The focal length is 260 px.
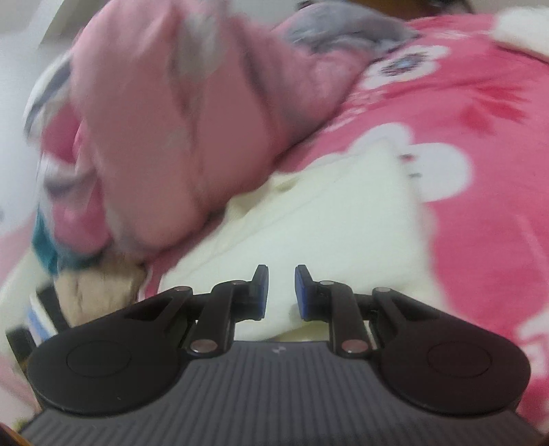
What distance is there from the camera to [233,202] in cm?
40.3

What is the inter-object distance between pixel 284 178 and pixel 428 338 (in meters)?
0.339

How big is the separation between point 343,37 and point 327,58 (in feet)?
0.414

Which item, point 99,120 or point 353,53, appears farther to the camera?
point 353,53

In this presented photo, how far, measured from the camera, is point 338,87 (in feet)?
1.602

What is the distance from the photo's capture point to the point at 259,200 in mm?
406

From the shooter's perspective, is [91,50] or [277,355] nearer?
[277,355]

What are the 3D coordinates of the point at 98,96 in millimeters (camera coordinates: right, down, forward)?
(-276, -188, 285)

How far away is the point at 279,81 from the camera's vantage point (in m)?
0.420

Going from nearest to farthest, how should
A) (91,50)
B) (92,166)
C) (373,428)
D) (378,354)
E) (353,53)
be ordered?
1. (373,428)
2. (378,354)
3. (91,50)
4. (92,166)
5. (353,53)

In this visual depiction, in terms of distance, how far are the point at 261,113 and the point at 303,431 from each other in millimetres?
444

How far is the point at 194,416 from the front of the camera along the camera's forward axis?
36 millimetres

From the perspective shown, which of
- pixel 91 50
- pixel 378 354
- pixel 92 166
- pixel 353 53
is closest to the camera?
pixel 378 354

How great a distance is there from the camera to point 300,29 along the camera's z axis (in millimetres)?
535

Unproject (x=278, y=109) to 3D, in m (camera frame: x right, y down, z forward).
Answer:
(-0.002, -0.200, 0.436)

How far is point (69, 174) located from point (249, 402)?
50.0 cm

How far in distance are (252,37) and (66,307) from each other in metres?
0.742

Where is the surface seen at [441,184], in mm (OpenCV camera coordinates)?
(149, -33, 201)

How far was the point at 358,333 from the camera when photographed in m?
0.063

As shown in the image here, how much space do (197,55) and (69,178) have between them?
12.35 inches

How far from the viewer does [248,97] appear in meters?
0.393

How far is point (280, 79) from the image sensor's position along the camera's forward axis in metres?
0.421

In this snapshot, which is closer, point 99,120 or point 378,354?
point 378,354
